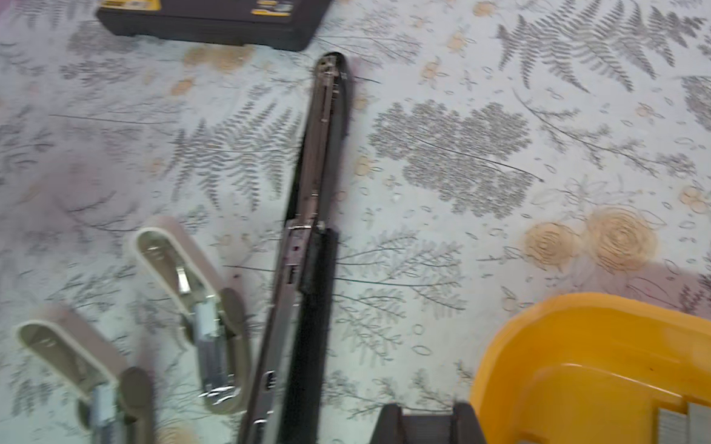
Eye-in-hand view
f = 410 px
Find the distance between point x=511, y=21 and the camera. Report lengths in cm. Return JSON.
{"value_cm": 31.9}
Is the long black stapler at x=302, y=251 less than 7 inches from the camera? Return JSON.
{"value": false}
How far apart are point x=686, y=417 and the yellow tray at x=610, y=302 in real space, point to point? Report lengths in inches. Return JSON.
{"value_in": 3.1}
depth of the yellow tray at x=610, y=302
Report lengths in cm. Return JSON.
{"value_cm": 15.2}
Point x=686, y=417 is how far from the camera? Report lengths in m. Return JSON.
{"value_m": 0.172}
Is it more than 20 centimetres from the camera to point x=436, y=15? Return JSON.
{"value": true}
